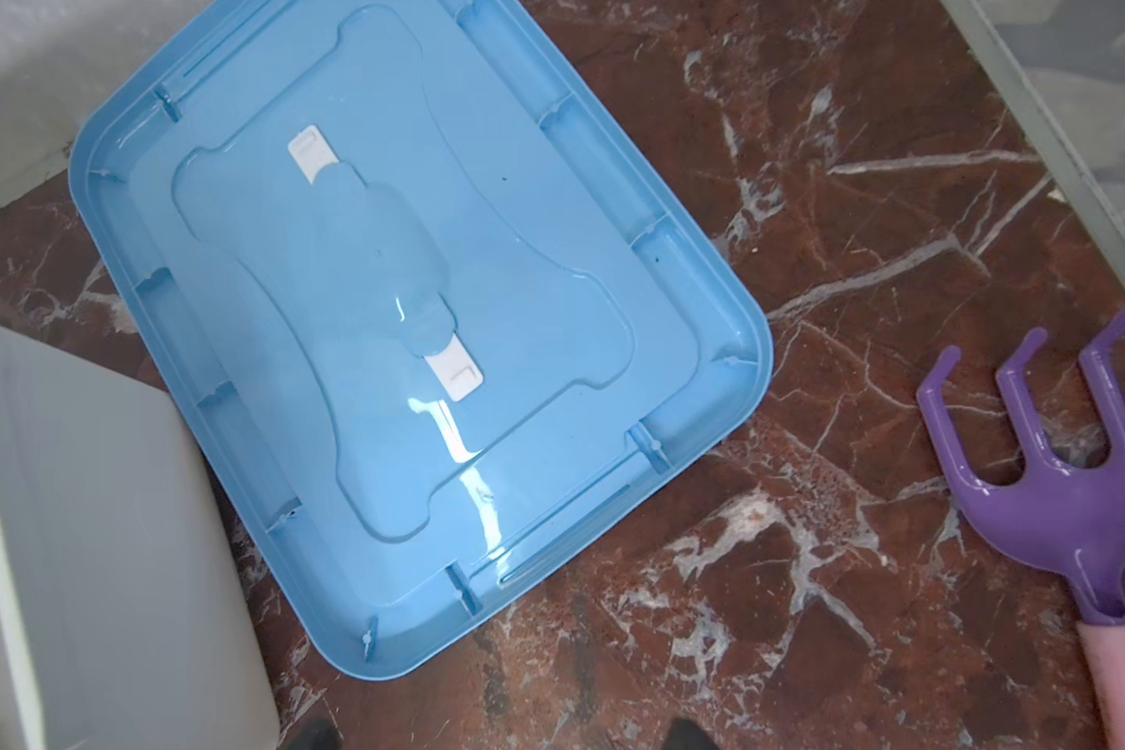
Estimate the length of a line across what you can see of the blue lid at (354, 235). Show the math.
True size ≈ 34.3 cm
Opposite edges: (194, 22), (587, 543)
Size in pixels = sqrt((587 - 194)^2 + (543 - 22)^2) = 653 px
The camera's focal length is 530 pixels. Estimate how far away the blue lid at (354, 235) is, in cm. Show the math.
Distance from the camera = focal length * true size / size in pixels = 530 * 34.3 / 653 = 27.8 cm
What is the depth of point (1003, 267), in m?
0.230
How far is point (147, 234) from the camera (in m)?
0.300
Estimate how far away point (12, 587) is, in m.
0.115
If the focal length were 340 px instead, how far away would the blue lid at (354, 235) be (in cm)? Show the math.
Distance from the camera = focal length * true size / size in pixels = 340 * 34.3 / 653 = 17.9 cm
